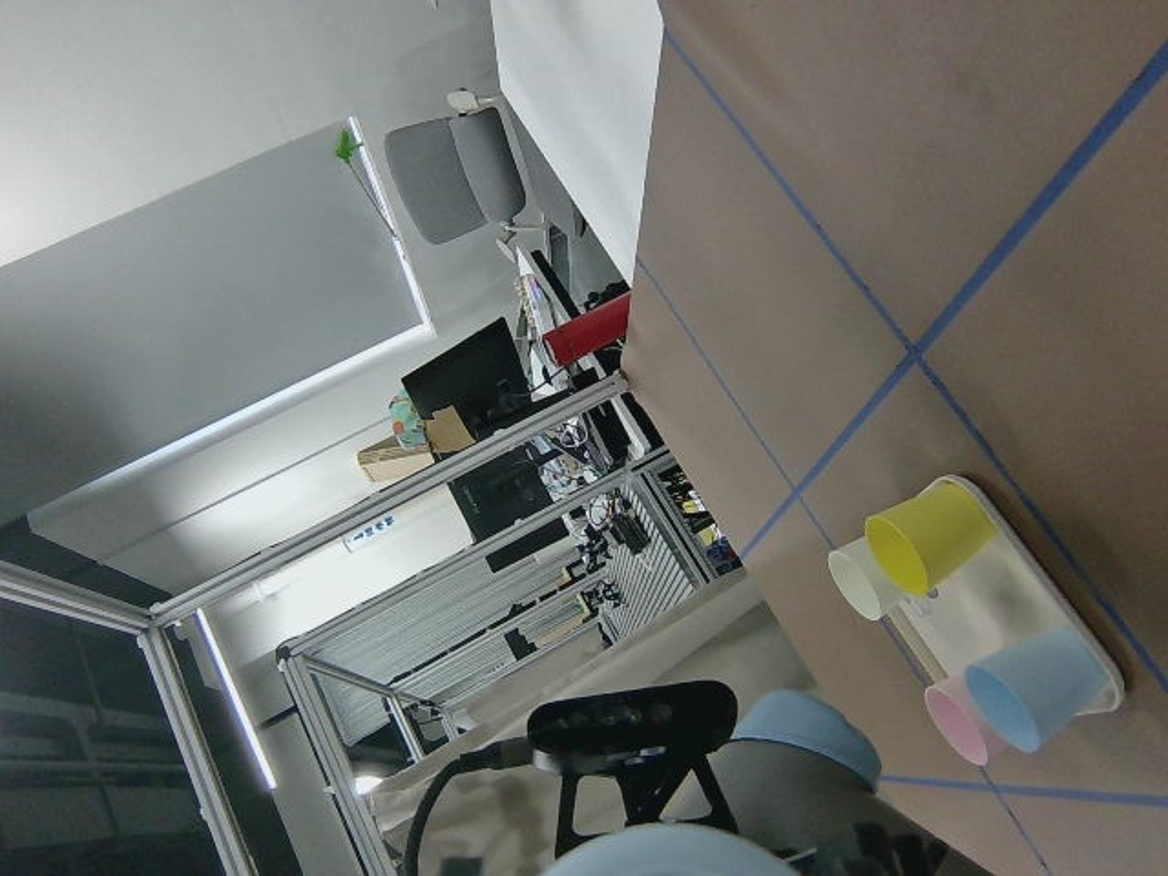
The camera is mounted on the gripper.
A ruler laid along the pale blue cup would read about 0.103 m.
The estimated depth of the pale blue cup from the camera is 0.649 m.
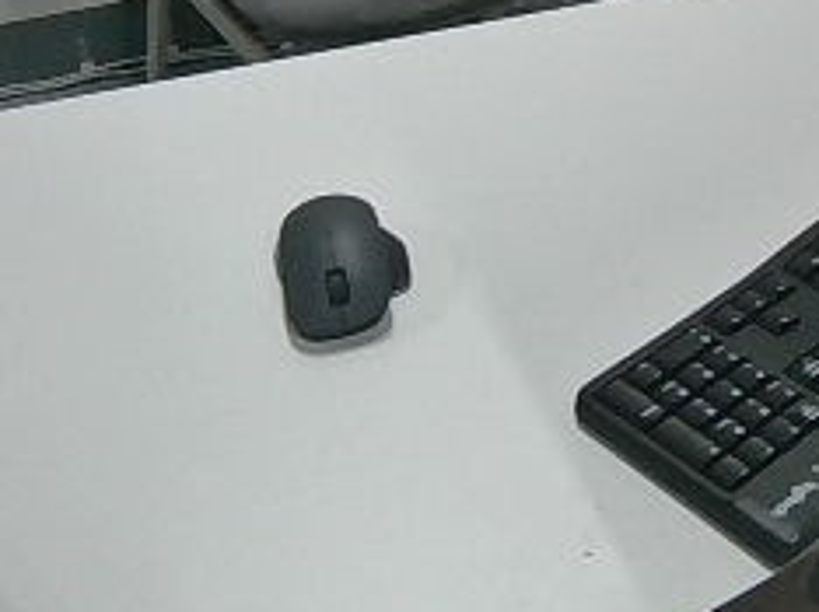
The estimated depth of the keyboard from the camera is 0.809 m.
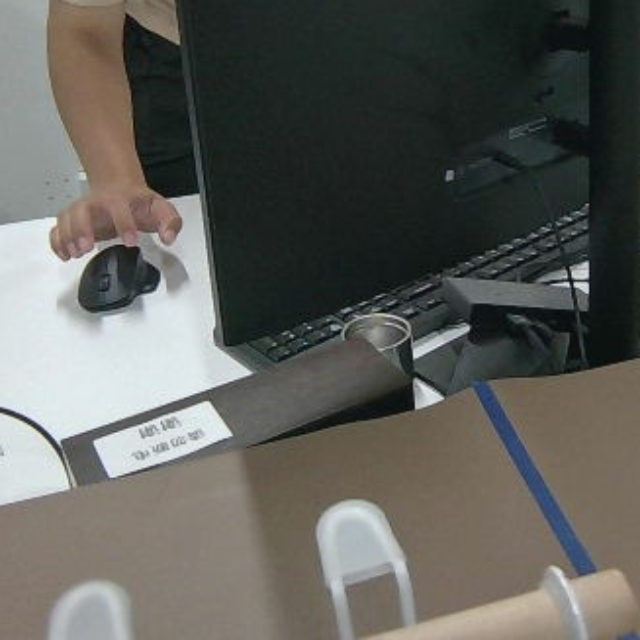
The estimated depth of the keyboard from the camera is 0.903 m.
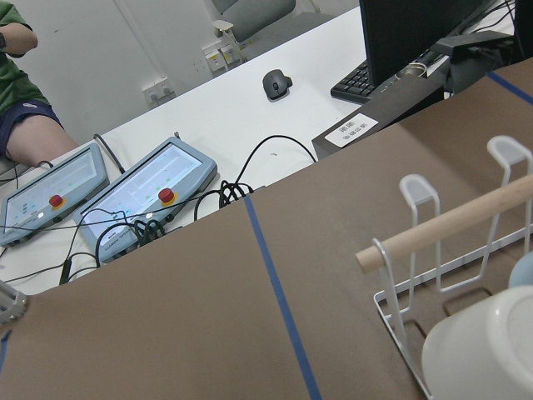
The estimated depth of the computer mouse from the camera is 0.941 m.
